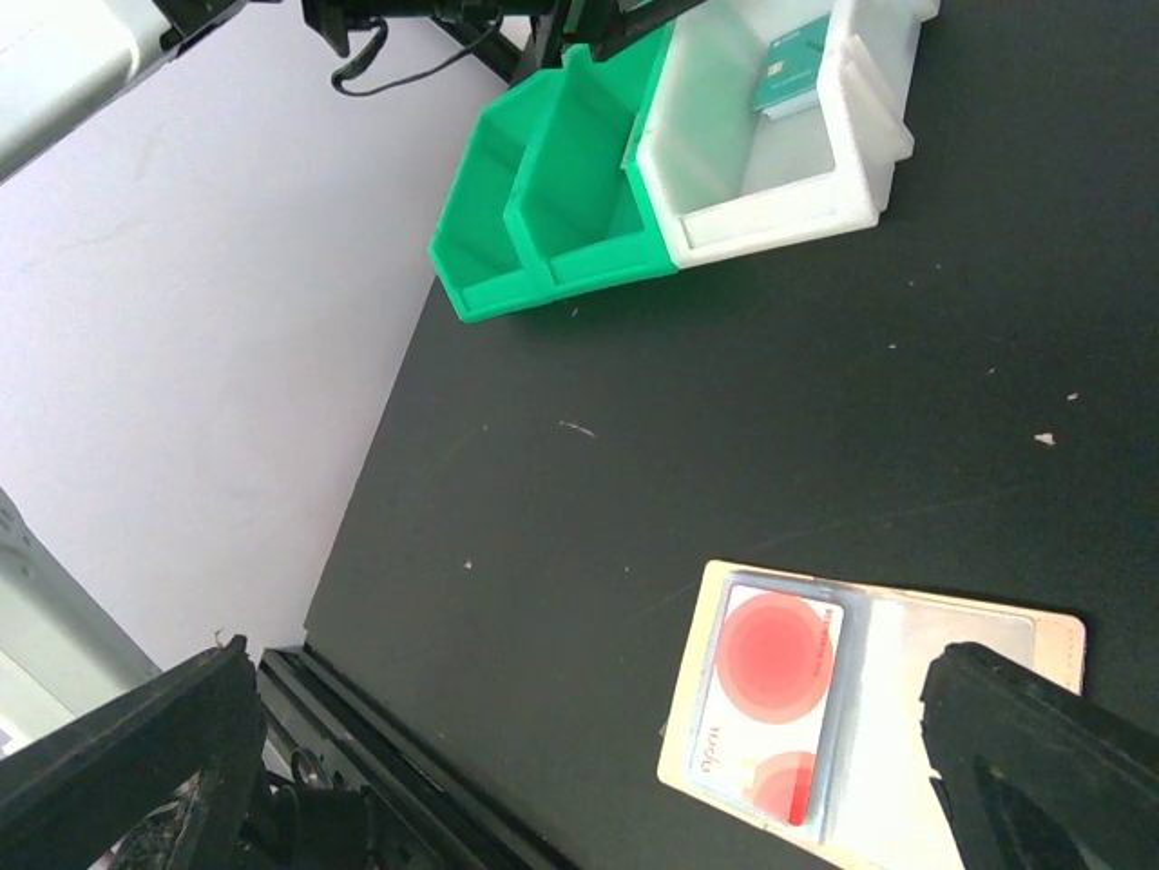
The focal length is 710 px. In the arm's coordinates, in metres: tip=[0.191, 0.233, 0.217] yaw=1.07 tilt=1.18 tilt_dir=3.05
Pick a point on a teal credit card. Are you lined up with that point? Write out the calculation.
Teal credit card: pixel (786, 89)
Going straight down, the gripper lands at: (1063, 794)
Error right in the image ≈ -0.019 m
Error up in the image ≈ 0.376 m
Image right, in the arm's axes = (cos(yaw), sin(yaw)) = (cos(1.07), sin(1.07)) = (0.480, 0.877)
Image up, in the arm's axes = (-sin(yaw), cos(yaw)) = (-0.877, 0.480)
Move = error right × image right + error up × image up = -0.019 × (0.480, 0.877) + 0.376 × (-0.877, 0.480) = (-0.339, 0.164) m
New position = tip + move = (0.191, 0.233) + (-0.339, 0.164) = (-0.148, 0.397) m
Length of the move = √((-0.339)² + 0.164²) = 0.377 m
Lined up (within 0.02 m)? 0.377 ≥ 0.02, so no
